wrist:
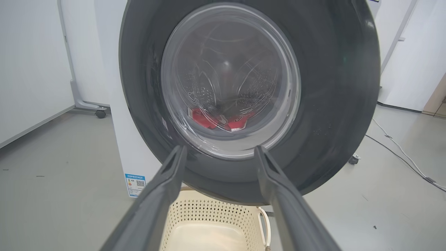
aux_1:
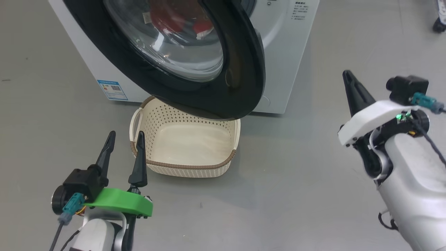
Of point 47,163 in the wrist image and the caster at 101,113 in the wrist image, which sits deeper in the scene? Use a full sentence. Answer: Checking point 47,163 in the wrist image against the caster at 101,113 in the wrist image, the farther from the camera turns out to be the caster at 101,113 in the wrist image.
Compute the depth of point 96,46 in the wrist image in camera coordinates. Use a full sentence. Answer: The estimated depth of point 96,46 in the wrist image from the camera is 36.6 inches.
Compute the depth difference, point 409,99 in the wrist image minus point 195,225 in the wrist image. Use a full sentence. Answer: The distance from the camera to point 409,99 in the wrist image exceeds that to point 195,225 in the wrist image by 76.5 inches.
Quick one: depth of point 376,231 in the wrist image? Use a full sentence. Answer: The camera sees point 376,231 in the wrist image at a depth of 26.2 inches.
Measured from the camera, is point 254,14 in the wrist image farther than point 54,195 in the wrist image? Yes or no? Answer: No.
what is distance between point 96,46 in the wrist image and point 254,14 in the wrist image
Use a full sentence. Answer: The estimated distance from point 254,14 in the wrist image to point 96,46 in the wrist image is 39.7 inches.
